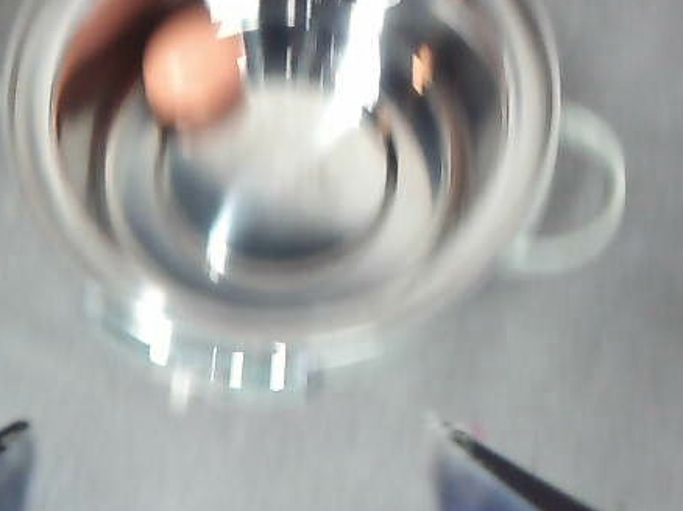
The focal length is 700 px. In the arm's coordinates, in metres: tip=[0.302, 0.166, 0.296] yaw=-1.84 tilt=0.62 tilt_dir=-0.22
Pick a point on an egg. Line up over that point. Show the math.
Egg: pixel (192, 69)
Going straight down, the gripper lands at: (256, 465)
Offset right in the image: about -0.035 m
Offset up in the image: about 0.198 m
Image right, in the arm's axes = (cos(yaw), sin(yaw)) = (cos(-1.84), sin(-1.84)) = (-0.266, -0.964)
Image up, in the arm's axes = (-sin(yaw), cos(yaw)) = (0.964, -0.266)
Move = offset right * image right + offset up * image up = -0.035 * (-0.266, -0.964) + 0.198 * (0.964, -0.266) = (0.200, -0.019) m
Target = tip + move = (0.302, 0.166) + (0.200, -0.019) = (0.502, 0.147) m
Length of the move = sqrt(0.200^2 + (-0.019)^2) = 0.201 m
Lined up before the move (within 0.02 m)? 0.201 >= 0.02, so no
